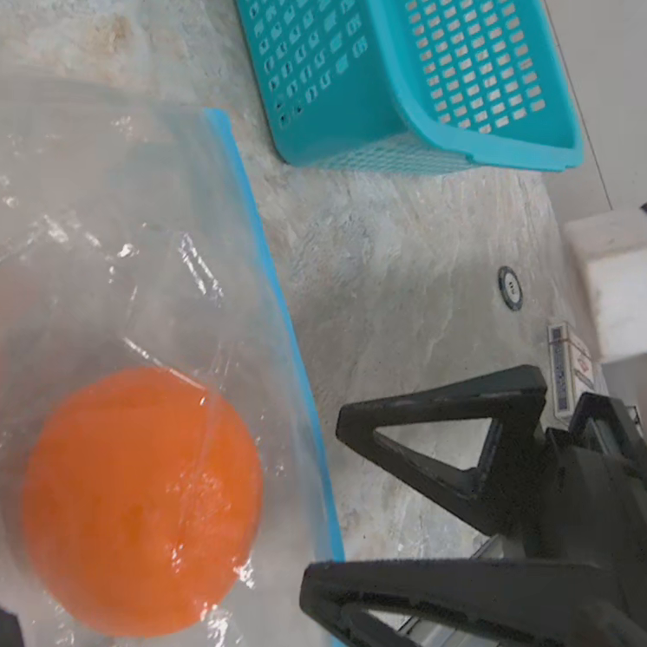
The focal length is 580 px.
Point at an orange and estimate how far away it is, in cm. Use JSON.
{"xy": [119, 444], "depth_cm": 17.9}
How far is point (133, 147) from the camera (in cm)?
27.4
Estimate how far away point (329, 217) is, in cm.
36.7
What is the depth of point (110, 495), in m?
0.17
